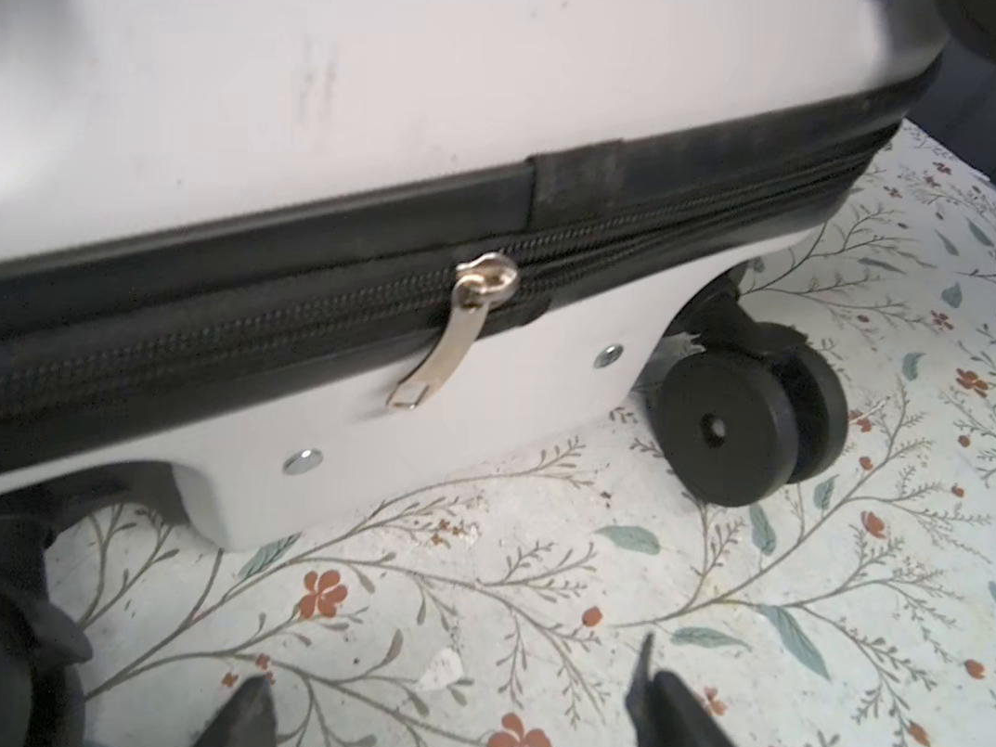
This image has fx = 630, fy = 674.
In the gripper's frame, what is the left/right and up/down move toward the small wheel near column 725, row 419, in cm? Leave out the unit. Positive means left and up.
-10.3, -3.8
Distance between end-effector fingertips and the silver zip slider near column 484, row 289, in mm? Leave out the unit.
71
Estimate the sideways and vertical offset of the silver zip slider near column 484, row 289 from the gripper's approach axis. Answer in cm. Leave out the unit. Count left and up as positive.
-0.7, 4.2
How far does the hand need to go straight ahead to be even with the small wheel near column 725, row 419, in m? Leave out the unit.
0.137
